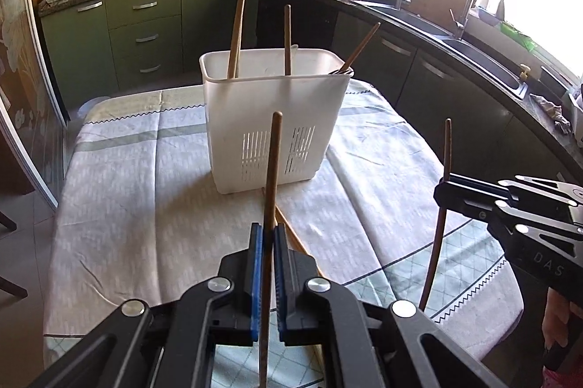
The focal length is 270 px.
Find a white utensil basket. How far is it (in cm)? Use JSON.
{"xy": [240, 106], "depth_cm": 23.5}
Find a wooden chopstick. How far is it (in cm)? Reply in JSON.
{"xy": [437, 242], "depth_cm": 16.6}
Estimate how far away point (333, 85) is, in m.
0.248
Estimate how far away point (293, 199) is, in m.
0.333
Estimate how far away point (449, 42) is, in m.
0.856
